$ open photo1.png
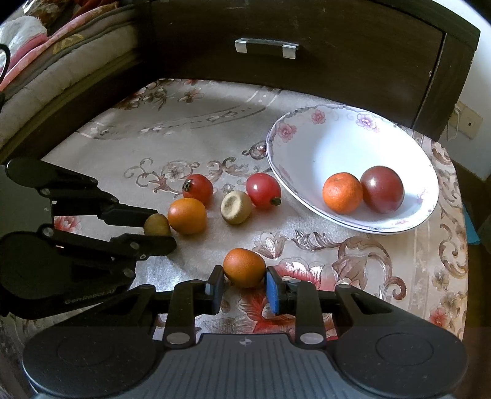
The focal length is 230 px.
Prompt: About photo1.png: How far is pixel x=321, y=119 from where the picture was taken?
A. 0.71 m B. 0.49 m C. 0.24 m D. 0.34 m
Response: C

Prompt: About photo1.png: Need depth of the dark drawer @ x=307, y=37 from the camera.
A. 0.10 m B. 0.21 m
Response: B

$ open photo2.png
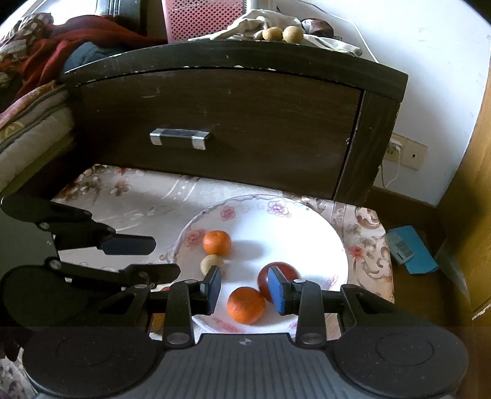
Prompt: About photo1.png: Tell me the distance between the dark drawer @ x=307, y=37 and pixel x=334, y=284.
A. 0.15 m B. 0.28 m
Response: B

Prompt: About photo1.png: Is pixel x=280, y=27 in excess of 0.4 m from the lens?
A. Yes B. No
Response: B

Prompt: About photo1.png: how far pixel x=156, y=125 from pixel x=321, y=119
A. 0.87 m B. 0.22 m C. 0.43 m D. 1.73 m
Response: B

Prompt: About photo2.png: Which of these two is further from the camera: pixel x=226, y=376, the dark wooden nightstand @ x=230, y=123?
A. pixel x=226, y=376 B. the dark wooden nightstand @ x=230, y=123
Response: B

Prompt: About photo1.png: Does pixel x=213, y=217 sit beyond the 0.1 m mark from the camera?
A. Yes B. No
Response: A

